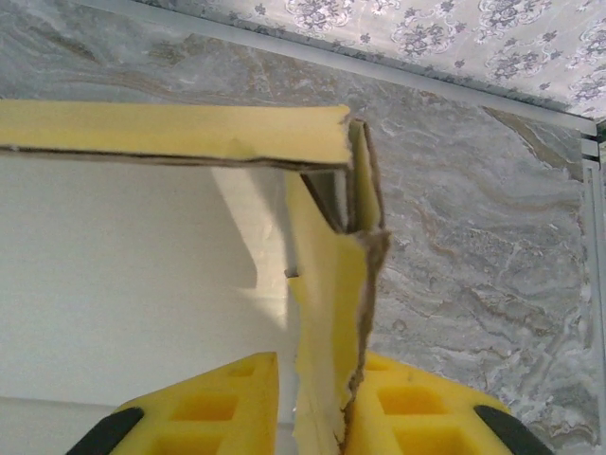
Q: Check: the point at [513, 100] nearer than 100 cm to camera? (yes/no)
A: yes
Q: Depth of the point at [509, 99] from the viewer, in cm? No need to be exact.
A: 47
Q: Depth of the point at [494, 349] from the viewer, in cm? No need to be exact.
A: 38
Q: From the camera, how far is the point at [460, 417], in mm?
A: 60
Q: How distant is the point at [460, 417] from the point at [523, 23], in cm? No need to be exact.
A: 42
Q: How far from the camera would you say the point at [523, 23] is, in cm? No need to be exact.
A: 36
